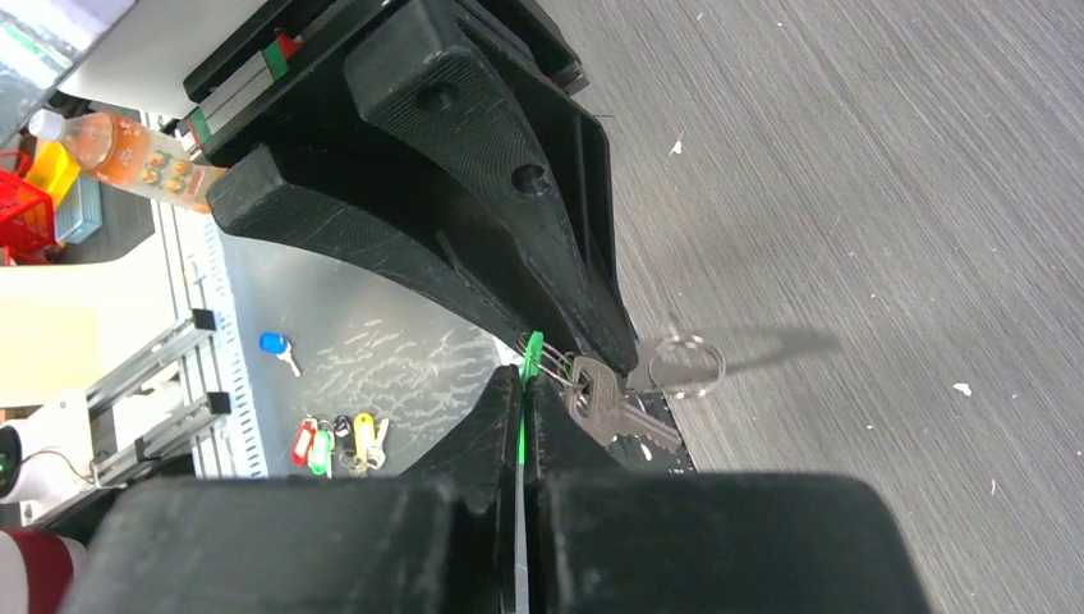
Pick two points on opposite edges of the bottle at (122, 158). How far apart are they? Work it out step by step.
Real size ≈ 7.7 cm
Edge pixels: (112, 184), (137, 121)
Size in pixels = √((137 - 112)² + (184 - 121)²) = 68 px
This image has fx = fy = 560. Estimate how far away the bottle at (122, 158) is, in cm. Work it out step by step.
Depth = focal length · real size / size in pixels = 560 · 7.7 / 68 = 63.4 cm
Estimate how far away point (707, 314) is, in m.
0.452
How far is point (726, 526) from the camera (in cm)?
3.2
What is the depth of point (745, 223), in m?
0.449
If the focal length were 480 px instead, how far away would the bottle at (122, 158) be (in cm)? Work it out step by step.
Depth = focal length · real size / size in pixels = 480 · 7.7 / 68 = 54.4 cm
